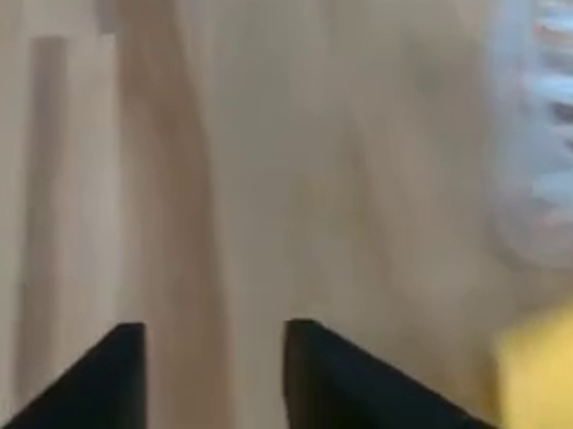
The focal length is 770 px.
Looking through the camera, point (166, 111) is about 36.6 centimetres away.
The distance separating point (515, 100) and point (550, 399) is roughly 13.3 centimetres.
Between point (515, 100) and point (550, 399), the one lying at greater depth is point (515, 100).
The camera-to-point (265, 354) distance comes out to 31.2 centimetres.
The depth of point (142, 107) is 36.6 centimetres.
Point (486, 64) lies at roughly 40.3 centimetres from the camera.
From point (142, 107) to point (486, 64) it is 17.4 centimetres.
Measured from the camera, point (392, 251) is 34.4 centimetres away.
